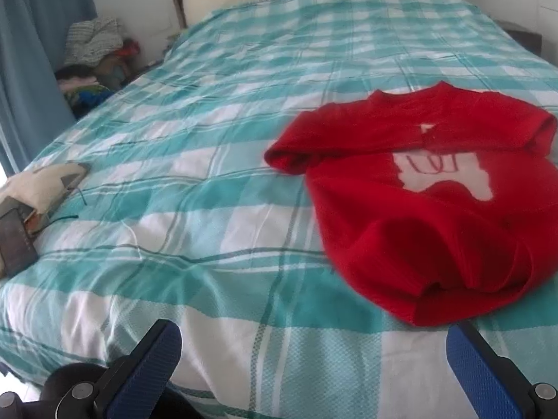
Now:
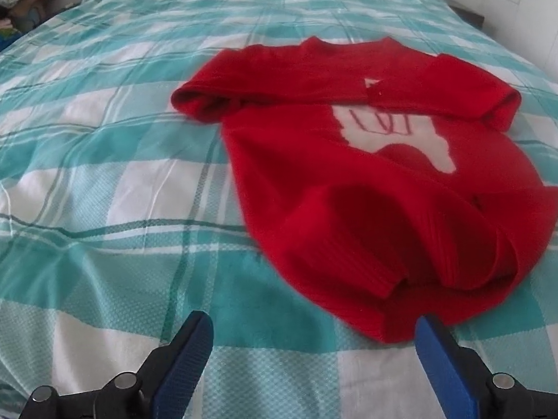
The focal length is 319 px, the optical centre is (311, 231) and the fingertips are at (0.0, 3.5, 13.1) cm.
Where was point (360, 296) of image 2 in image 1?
[401, 294]
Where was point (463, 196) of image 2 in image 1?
[491, 220]
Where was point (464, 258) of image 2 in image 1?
[486, 267]
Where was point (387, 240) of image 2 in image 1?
[425, 256]
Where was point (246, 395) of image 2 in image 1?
[316, 360]
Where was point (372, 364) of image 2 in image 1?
[406, 341]
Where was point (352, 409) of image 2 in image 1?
[389, 372]
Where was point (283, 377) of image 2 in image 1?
[343, 347]
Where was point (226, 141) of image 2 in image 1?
[310, 189]
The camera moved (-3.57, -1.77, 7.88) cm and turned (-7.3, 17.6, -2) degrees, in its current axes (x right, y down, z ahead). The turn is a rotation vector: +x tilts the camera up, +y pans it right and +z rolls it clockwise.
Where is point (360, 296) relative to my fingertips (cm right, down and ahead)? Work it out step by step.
Same point in image 1: (401, 294)
Lens distortion: small
Corrected for the turn = (401, 294) rotated by (7.3, -17.6, 2) degrees = (299, 252)
Parallax in x = 299 - 360 = -61 px
Pixels from centre = 299 - 311 = -12 px
Depth = (focal length * move right - pixels from centre * move ahead) / parallax = (319 * (-3.57) - (-12) * 7.88) / (-61) = (-1138.83 - (-94.56)) / (-61) = -1044.27 / (-61) = 17.1 cm
Right of the camera = (x - centre x) * depth / focal length = (360 - 311) * 17.1 / 319 = 2.6 cm
Down from the camera = (y - centre y) * depth / focal length = (296 - 231) * 17.1 / 319 = 3.5 cm
Offset = (right, down, depth) - fingertips = (2.6, 3.5, 17.1) - (0.0, 3.5, 13.1) = (2.6, 0.0, 4.0) cm
If I closed now, would that point be between the fingertips? no
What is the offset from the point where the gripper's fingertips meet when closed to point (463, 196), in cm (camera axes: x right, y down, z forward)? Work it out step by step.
Same point in image 1: (491, 220)
Lens distortion: too large to triangulate
Depth by eye: about 25.4 cm
Right of the camera: about 13.1 cm
Down from the camera: about -3.1 cm
Offset = (right, down, depth) - fingertips = (13.1, -3.1, 25.4) - (0.0, 3.5, 13.1) = (13.1, -6.6, 12.3) cm
If I closed now, would that point be between the fingertips? no
